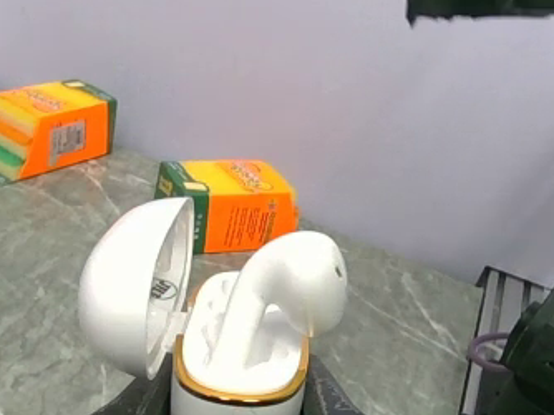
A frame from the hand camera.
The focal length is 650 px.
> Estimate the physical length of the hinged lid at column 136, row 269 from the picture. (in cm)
3.3 centimetres
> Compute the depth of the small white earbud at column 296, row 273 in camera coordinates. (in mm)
119 millimetres
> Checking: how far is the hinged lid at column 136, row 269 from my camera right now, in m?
0.120 metres
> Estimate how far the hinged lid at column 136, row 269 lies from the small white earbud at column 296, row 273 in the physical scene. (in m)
0.029 metres
